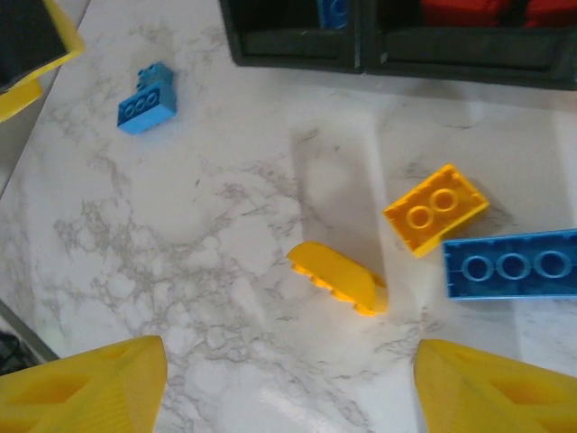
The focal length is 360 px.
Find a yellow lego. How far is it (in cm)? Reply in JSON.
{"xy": [445, 203], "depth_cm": 20.0}
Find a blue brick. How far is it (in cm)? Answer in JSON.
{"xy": [151, 107], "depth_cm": 36.1}
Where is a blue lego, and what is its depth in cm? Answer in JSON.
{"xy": [532, 265], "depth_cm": 17.3}
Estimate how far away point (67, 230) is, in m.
0.41
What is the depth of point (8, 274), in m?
0.44
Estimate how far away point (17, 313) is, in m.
0.41
